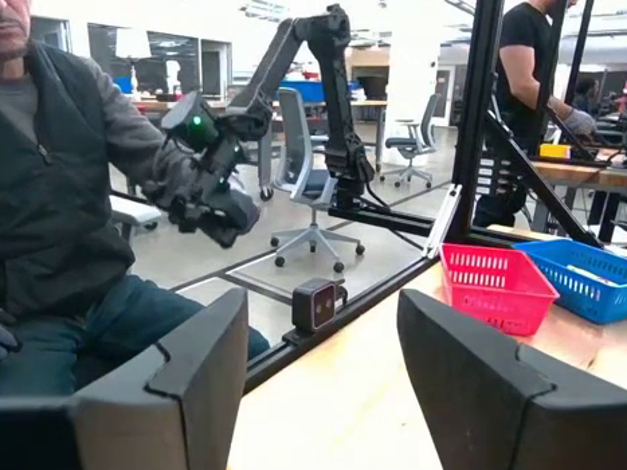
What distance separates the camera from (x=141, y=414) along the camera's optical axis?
4.9cm

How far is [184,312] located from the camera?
3.149 feet

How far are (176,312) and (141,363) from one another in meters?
0.94

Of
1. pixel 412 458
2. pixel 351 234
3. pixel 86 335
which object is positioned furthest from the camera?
pixel 351 234

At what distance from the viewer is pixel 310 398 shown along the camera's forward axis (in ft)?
1.26

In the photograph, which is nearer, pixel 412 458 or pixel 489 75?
pixel 412 458

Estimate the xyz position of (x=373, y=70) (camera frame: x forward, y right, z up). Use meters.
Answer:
(5.322, 0.726, 1.998)

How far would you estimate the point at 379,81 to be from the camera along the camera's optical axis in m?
5.33

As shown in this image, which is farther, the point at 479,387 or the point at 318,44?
the point at 318,44

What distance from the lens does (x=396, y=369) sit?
16.87 inches

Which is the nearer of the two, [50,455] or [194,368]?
[50,455]

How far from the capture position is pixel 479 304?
50.6cm

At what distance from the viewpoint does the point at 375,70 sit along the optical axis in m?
5.31

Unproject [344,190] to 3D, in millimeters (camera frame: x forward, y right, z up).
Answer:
(928, 64, 95)

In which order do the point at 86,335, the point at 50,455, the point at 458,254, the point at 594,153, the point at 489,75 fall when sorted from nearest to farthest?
the point at 50,455 < the point at 458,254 < the point at 489,75 < the point at 86,335 < the point at 594,153

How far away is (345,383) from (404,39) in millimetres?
5240

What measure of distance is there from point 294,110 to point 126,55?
5.887 ft

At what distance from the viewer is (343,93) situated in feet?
2.67

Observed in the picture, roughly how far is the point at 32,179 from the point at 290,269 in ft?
7.11

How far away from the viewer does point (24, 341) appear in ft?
2.47

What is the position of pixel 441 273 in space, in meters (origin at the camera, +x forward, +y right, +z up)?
(0.668, 0.191, -0.058)

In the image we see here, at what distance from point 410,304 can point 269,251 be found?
9.938ft

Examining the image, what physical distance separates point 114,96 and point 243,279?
74.95 inches
